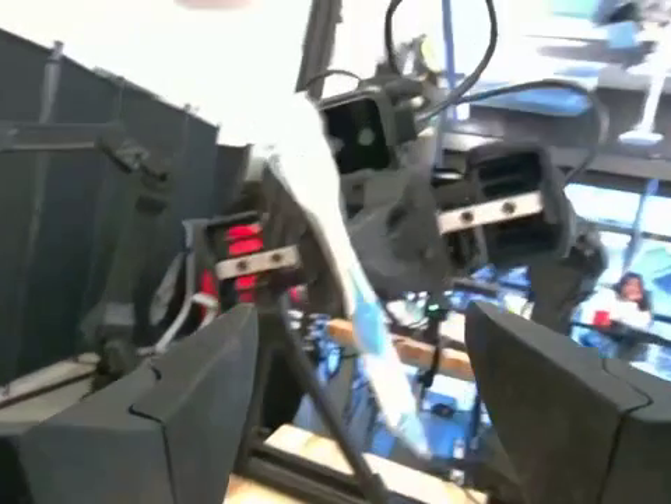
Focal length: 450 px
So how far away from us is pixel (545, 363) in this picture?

3.0 inches

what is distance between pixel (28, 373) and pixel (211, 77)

94.1 inches

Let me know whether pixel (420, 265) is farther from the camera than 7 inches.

Yes

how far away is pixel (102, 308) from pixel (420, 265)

25.0 inches

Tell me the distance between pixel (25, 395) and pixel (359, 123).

106.6 inches

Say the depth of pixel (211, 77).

138.2 inches

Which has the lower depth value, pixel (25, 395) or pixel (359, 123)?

Pixel (359, 123)

